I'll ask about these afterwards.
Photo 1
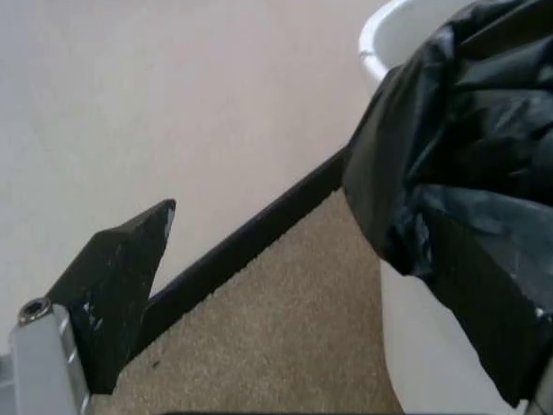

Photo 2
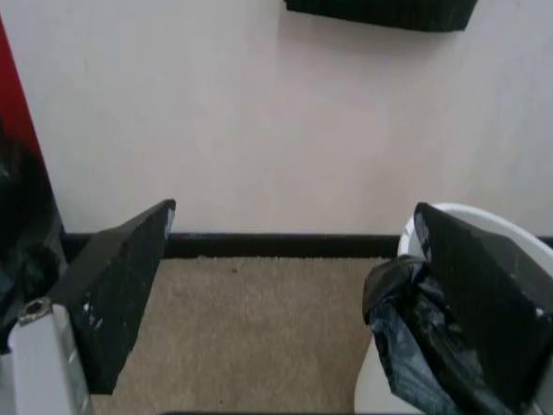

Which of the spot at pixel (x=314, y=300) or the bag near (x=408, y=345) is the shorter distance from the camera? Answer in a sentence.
The bag near (x=408, y=345) is the nearer one.
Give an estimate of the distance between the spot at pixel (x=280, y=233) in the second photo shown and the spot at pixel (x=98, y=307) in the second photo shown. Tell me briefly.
Roughly 62.0 cm in a straight line.
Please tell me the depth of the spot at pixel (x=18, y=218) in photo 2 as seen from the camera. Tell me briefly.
Approximately 51.0 cm.
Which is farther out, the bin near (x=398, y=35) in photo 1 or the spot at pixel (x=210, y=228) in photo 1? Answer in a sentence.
The spot at pixel (x=210, y=228) in photo 1 is further.
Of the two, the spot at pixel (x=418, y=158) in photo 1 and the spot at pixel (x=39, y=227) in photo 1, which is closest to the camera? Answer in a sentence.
The spot at pixel (x=418, y=158) in photo 1 is the nearer one.
